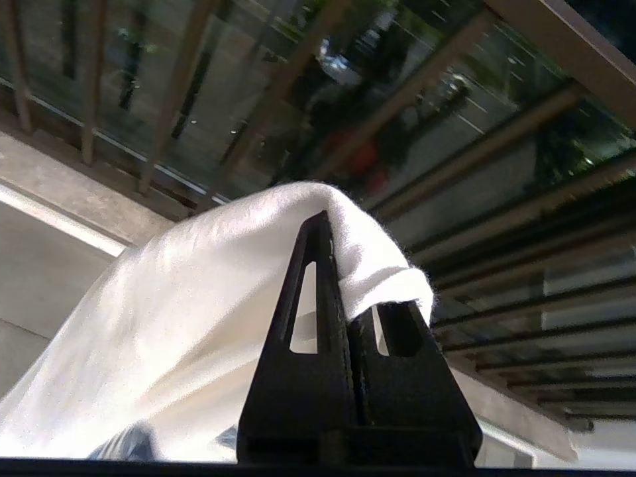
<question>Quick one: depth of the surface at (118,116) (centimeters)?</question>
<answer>81.6cm.</answer>
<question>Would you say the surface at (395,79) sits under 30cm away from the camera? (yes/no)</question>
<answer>No.</answer>
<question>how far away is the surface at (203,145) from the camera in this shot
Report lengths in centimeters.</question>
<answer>82.4cm.</answer>
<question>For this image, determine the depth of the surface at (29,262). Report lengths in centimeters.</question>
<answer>112.0cm.</answer>
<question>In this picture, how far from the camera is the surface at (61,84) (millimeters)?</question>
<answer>780mm.</answer>
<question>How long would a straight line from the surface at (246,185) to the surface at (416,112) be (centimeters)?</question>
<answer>41.0cm.</answer>
